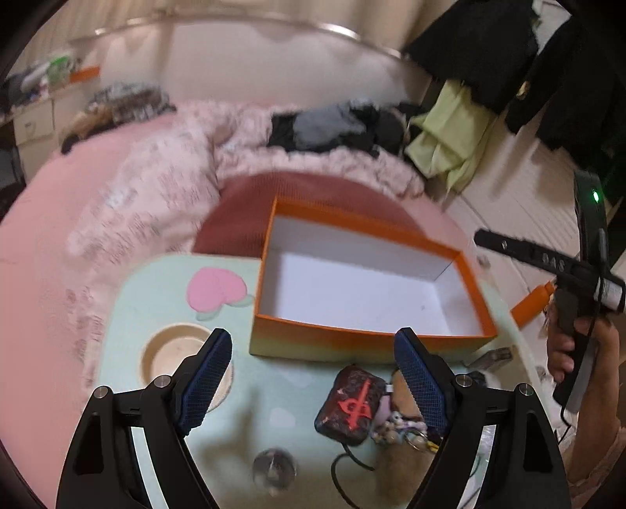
**Question:** Give a pixel on an orange box, and its distance along the optical axis in cm. Write "N/A" for anything that's not in the picture.
**Answer:** (352, 345), 16 cm

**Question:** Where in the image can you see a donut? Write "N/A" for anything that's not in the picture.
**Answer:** N/A

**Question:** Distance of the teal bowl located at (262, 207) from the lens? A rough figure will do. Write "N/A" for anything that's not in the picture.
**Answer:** N/A

**Question:** Depth of the table located at (156, 297) from the viewer? A rough figure will do. Write "N/A" for anything that's not in the picture.
**Answer:** Somewhere near 19 cm.

**Question:** Locate a beaded keychain with one point. Write "N/A" for anything that's not in the picture.
**Answer:** (398, 424)

